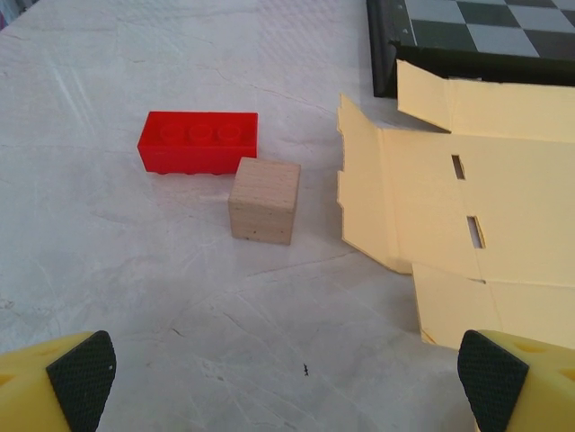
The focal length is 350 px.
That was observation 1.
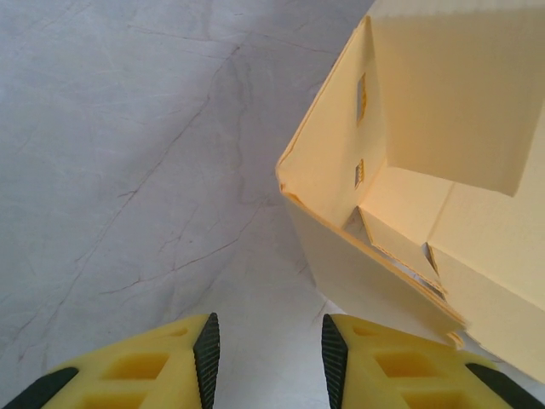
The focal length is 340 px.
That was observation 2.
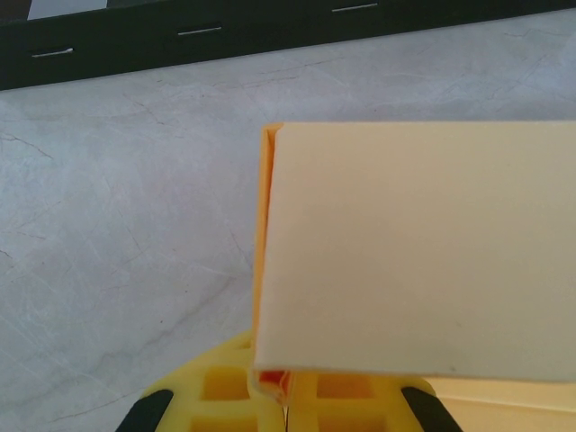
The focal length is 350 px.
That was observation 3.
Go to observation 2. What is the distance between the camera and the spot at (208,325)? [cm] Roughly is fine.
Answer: 8
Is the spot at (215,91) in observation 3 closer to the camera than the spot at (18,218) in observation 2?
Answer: no
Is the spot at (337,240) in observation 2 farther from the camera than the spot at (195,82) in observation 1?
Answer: no
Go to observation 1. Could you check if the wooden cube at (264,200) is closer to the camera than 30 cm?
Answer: yes
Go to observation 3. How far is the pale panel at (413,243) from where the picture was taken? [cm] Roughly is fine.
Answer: 5
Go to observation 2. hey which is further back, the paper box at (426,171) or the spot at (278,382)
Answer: spot at (278,382)
